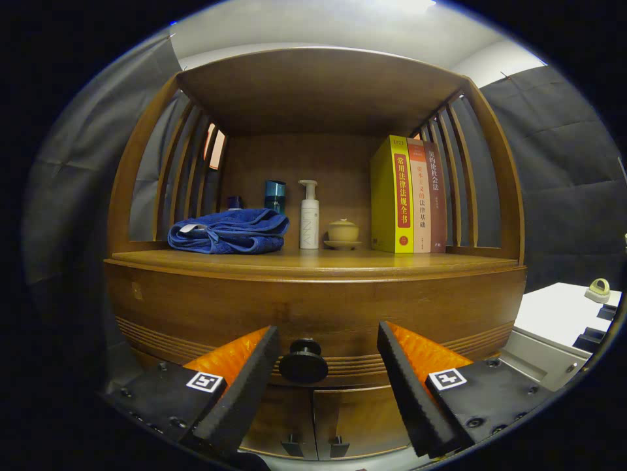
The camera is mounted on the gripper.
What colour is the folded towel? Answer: blue
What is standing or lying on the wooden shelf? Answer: A folded towel, a teal container, a small dark blue item, a white pump bottle, a lidded cup on a saucer and some thick books.
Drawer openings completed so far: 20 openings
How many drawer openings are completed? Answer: 20 openings
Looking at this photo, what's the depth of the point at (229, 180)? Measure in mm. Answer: 601
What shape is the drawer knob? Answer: round
